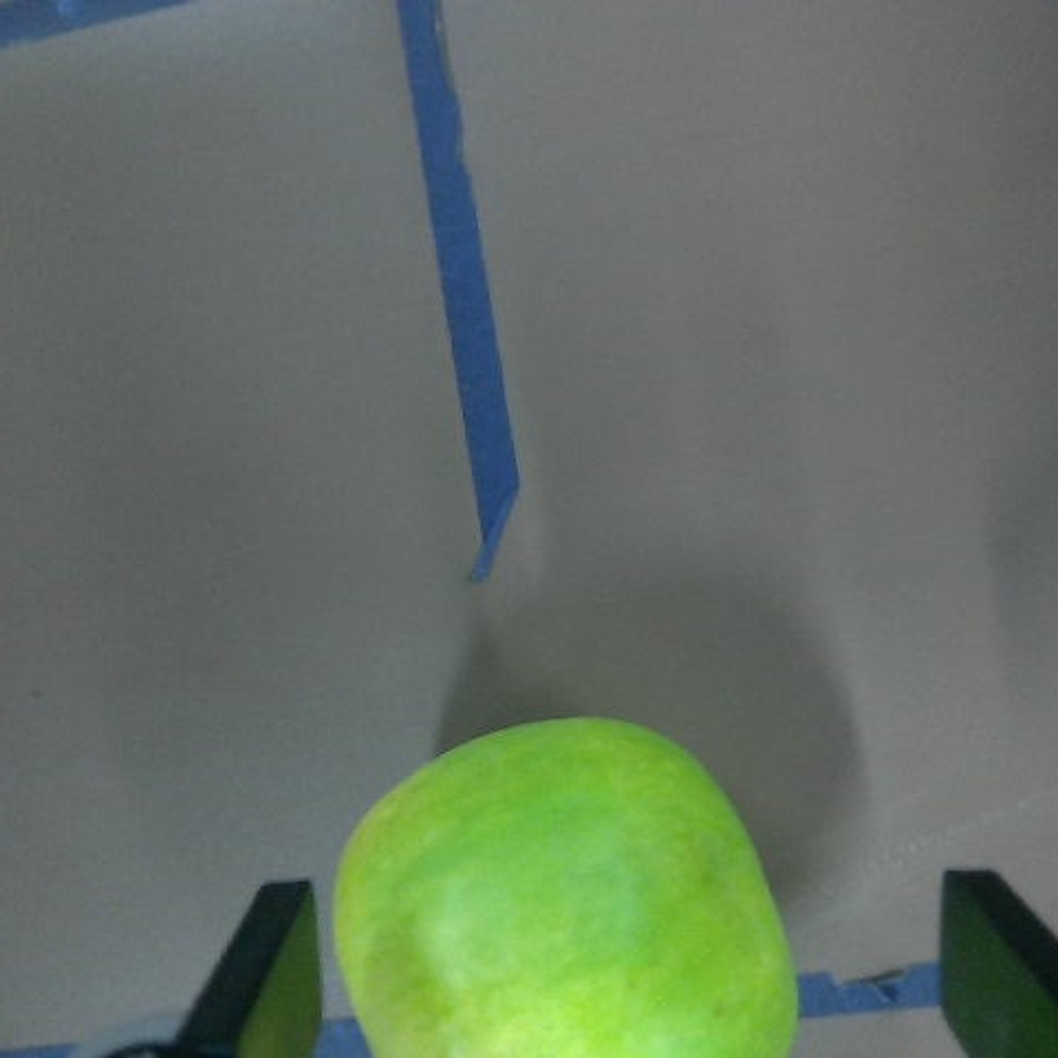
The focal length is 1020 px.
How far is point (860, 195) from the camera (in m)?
0.20
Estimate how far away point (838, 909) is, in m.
0.21
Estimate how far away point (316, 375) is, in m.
0.22
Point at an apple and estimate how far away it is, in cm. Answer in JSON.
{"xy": [554, 893], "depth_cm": 17.3}
